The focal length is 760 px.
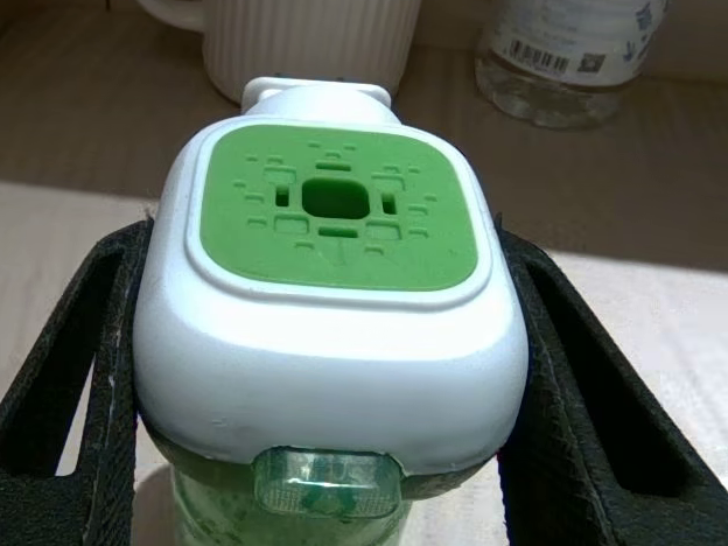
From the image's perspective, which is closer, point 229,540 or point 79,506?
point 79,506

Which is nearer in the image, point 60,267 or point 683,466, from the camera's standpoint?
point 683,466

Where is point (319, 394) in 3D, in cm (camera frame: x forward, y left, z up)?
(7.4, 0.5, -1.2)

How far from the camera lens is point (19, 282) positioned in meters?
0.224

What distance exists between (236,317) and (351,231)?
0.017 metres

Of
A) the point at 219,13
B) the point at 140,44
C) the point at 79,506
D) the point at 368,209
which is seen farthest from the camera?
the point at 140,44

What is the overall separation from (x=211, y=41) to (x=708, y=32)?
235 mm

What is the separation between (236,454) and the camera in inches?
3.02

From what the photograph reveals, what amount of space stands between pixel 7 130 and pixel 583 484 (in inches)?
10.66

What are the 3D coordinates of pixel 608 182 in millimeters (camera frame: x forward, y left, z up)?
(320, -96, 36)

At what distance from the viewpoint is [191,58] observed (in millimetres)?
338

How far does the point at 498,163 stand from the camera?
0.318 metres

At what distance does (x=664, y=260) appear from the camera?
0.946 ft

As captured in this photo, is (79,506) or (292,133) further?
(292,133)

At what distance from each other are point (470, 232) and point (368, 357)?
20 mm

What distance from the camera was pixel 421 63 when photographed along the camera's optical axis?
1.206 feet

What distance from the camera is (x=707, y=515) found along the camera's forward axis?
72 millimetres

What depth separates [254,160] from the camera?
0.293 ft

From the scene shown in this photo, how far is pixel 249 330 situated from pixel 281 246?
1.1 cm

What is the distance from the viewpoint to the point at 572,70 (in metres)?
0.321

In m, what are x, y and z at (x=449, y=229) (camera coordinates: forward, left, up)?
(0.086, -0.009, 0.005)

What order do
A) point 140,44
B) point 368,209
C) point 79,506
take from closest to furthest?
1. point 79,506
2. point 368,209
3. point 140,44

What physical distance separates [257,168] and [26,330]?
15.3 centimetres
